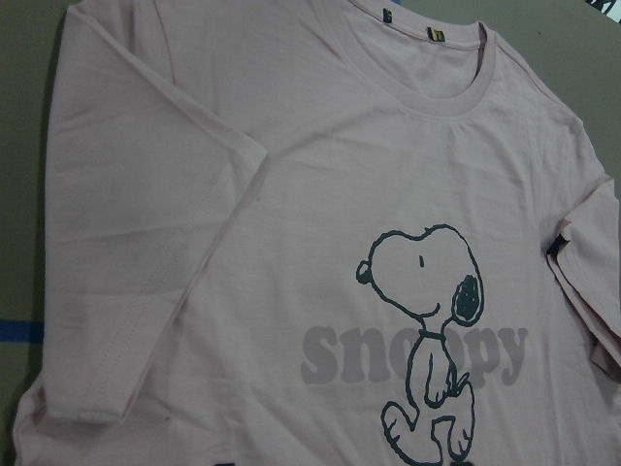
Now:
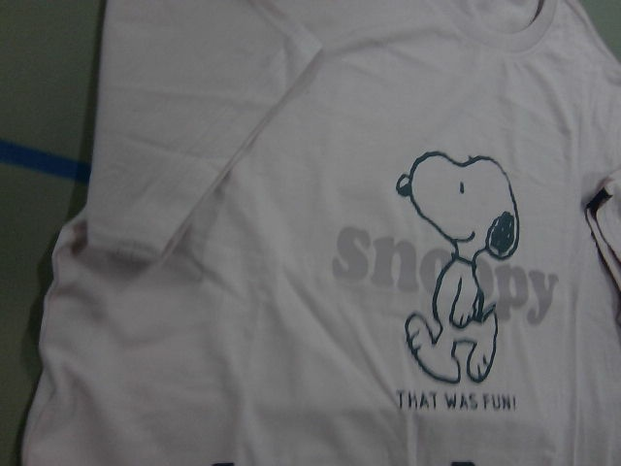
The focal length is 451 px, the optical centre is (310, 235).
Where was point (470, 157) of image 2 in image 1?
[426, 229]
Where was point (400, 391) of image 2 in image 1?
out of view
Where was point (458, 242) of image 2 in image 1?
[424, 317]
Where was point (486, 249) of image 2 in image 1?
[453, 317]
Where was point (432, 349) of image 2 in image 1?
[411, 436]
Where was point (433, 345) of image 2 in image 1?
[411, 431]
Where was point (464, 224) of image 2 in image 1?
[428, 298]
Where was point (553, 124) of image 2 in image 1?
[505, 178]
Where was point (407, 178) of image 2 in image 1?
[366, 264]
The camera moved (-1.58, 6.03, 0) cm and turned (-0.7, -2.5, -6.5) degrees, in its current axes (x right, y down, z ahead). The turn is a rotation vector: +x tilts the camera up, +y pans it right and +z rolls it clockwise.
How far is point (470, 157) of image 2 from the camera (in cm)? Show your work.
In image 1: (426, 229)
Lens distortion: small
With the camera's turn undone = (426, 229) rotated by (0.7, 2.5, 6.5) degrees = (447, 238)
Disparity in y = 238 − 157 = 81 px
Pixels from centre = 238 − 235 = 3 px
Depth = (focal length × move down − pixels from centre × move ahead) ÷ disparity = (451 × 6.03 − 3 × 0) ÷ 81 = (2719.53 − 0) ÷ 81 = 2719.53 ÷ 81 = 33.6 cm
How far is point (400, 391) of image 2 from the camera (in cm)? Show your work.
In image 1: out of view, so can't triangulate
Estimated depth ≈ 28.9 cm
